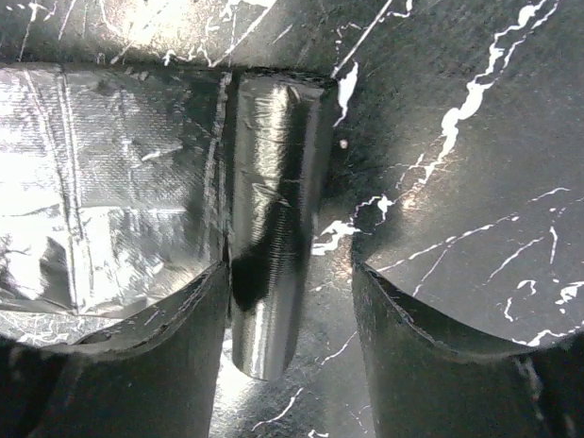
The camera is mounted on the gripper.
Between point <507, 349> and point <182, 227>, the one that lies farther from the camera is point <182, 227>.
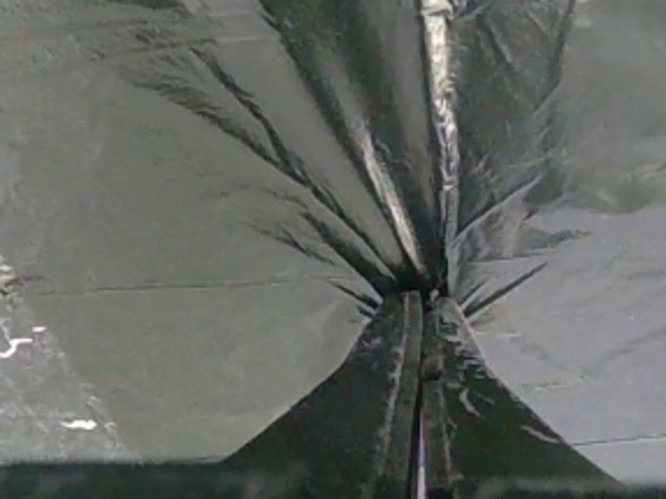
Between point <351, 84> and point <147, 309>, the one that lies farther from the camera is point <147, 309>.
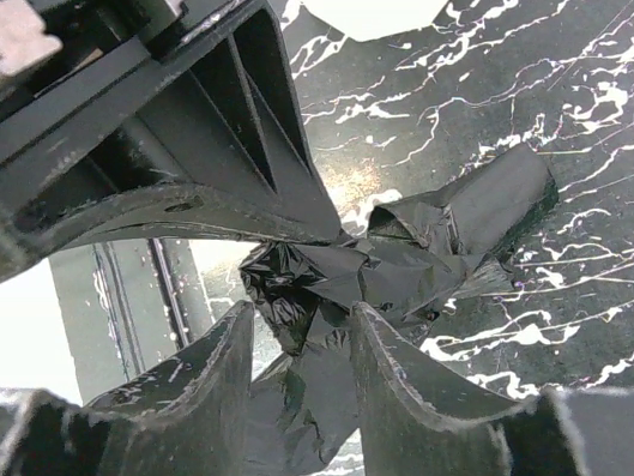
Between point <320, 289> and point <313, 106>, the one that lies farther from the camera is point <313, 106>.
